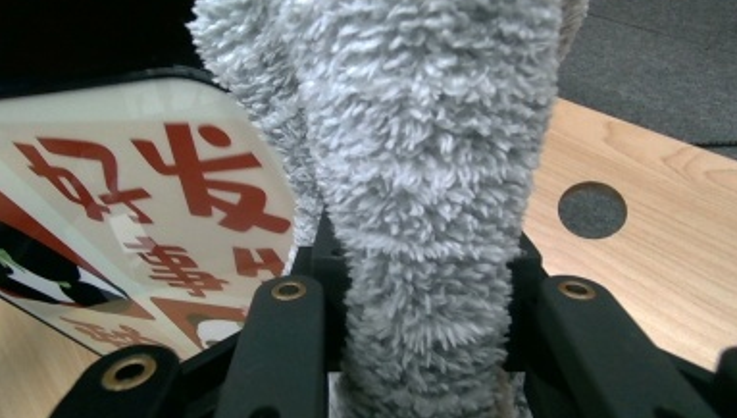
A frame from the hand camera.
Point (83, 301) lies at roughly 25.9 cm from the camera.
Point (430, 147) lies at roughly 6.4 cm from the camera.
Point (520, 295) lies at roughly 7.6 cm from the camera.
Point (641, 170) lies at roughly 32.9 cm from the camera.
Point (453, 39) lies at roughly 5.8 cm from the camera.
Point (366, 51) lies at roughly 6.2 cm from the camera.
